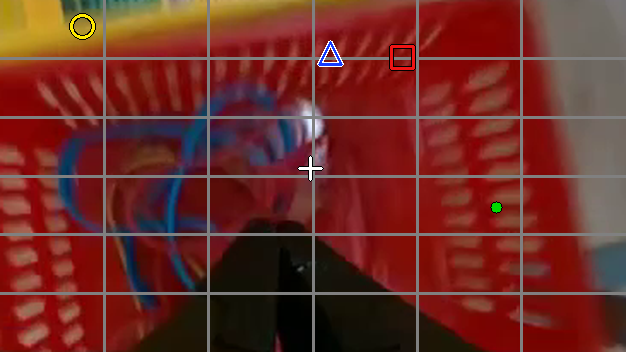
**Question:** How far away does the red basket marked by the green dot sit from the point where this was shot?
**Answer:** About 7.0 in

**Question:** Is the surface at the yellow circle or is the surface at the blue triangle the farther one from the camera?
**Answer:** The surface at the blue triangle

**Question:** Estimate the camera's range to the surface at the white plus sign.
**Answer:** About 7.6 in

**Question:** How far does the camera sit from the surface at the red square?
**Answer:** About 7.1 in

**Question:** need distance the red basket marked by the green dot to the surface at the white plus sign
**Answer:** About 2.3 in

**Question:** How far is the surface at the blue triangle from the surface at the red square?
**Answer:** About 1.2 in

